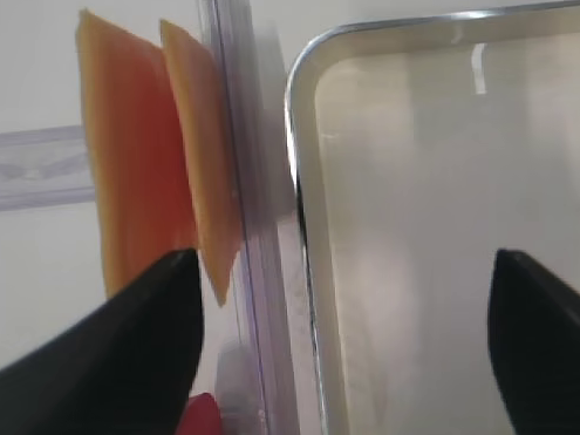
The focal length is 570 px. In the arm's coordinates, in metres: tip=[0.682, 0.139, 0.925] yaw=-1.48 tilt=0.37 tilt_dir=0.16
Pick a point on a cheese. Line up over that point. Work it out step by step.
Cheese: pixel (141, 178)
Where the gripper would land: (347, 201)
Error right in the picture ≈ -0.064 m
Error up in the picture ≈ 0.016 m
Picture right, in the arm's axes = (cos(yaw), sin(yaw)) = (cos(-1.48), sin(-1.48)) = (0.091, -0.996)
Picture up, in the arm's axes = (-sin(yaw), cos(yaw)) = (0.996, 0.091)
Move = error right × picture right + error up × picture up = -0.064 × (0.091, -0.996) + 0.016 × (0.996, 0.091) = (0.010, 0.065) m
New position = tip + move = (0.682, 0.139) + (0.010, 0.065) = (0.692, 0.204) m
Distance to move = √(0.010² + 0.065²) = 0.066 m
Lined up to begin with (within 0.02 m)? 0.066 ≥ 0.02, so no
